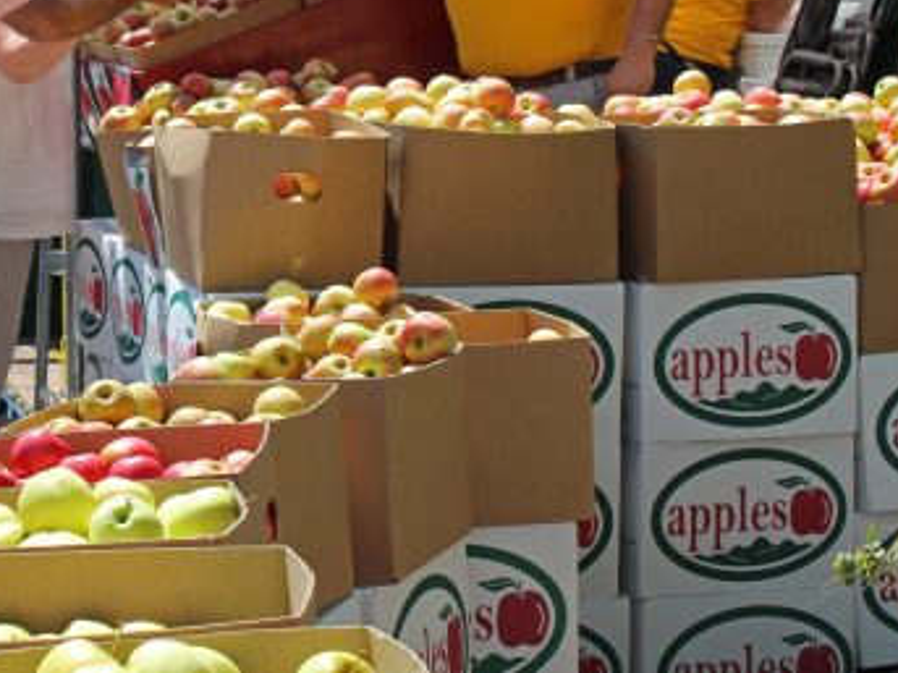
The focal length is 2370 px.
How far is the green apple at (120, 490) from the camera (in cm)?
363.1
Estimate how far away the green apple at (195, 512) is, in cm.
360.0
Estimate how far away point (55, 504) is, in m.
3.60
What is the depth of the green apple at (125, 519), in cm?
353.5
